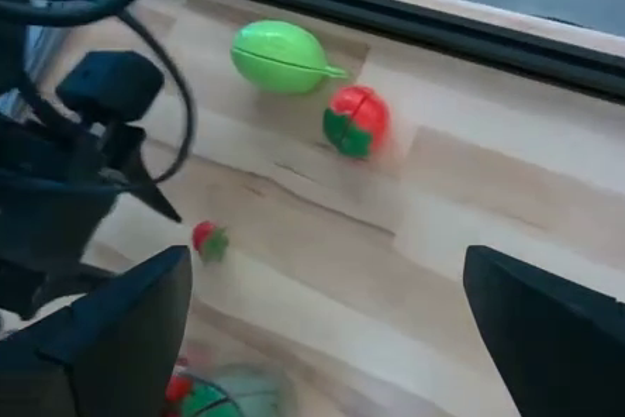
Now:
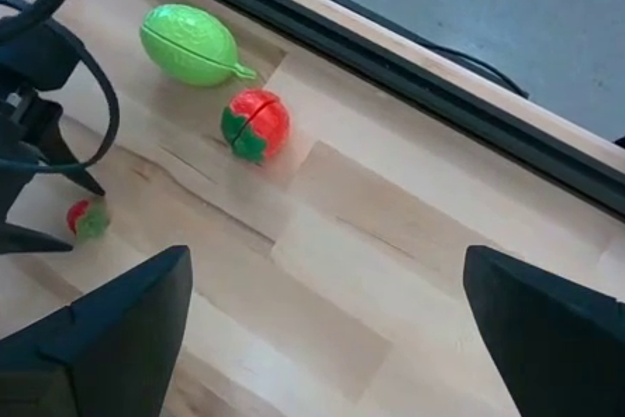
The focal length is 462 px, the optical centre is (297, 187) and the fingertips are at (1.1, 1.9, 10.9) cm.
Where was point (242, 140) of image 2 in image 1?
[349, 137]
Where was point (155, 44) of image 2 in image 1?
[246, 62]
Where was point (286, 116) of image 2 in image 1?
[385, 106]
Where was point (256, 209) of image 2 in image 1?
[372, 204]
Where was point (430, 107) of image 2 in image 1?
[527, 68]
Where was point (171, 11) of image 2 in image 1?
[256, 29]
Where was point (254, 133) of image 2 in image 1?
[358, 128]
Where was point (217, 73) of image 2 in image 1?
[310, 78]
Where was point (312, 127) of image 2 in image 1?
[411, 112]
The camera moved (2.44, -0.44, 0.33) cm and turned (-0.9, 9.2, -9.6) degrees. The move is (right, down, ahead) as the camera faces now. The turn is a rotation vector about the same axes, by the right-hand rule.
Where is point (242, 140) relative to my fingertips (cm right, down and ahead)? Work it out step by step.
Match in image 1: (349, 137)
Lens distortion: small
Without the rotation = (349, 137) rotated by (0.9, -9.2, 9.6) degrees = (283, 133)
Parallax in x = 283 − 242 = 41 px
Pixels from centre = 283 − 297 = -14 px
Depth = (focal length × move right − pixels from centre × move ahead) ÷ parallax = (462 × 2.44 − (-14) × 0.33) ÷ 41 = (1127.28 − (-4.62)) ÷ 41 = 1131.9 ÷ 41 = 27.6 cm
Right of the camera = (x − centre x) × depth ÷ focal length = (242 − 297) × 27.6 ÷ 462 = -3.3 cm
Down from the camera = (y − centre y) × depth ÷ focal length = (140 − 187) × 27.6 ÷ 462 = -2.8 cm
From the fingertips = (right, down, depth) − fingertips = (-3.3, -2.8, 27.6) − (1.1, 1.9, 10.9) = (-4.4, -4.7, 16.7) cm
Between the fingers? no
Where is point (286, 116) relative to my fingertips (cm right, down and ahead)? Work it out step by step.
Match in image 1: (385, 106)
Lens distortion: small
Without the rotation = (385, 106) rotated by (0.9, -9.2, 9.6) degrees = (323, 110)
Parallax in x = 323 − 286 = 37 px
Pixels from centre = 323 − 297 = 26 px
Depth = (focal length × move right − pixels from centre × move ahead) ÷ parallax = (462 × 2.44 − 26 × 0.33) ÷ 37 = (1127.28 − 8.58) ÷ 37 = 1118.7 ÷ 37 = 30.2 cm
Right of the camera = (x − centre x) × depth ÷ focal length = (286 − 297) × 30.2 ÷ 462 = -0.7 cm
Down from the camera = (y − centre y) × depth ÷ focal length = (116 − 187) × 30.2 ÷ 462 = -4.6 cm
From the fingertips = (right, down, depth) − fingertips = (-0.7, -4.6, 30.2) − (1.1, 1.9, 10.9) = (-1.8, -6.5, 19.3) cm
Between the fingers? no
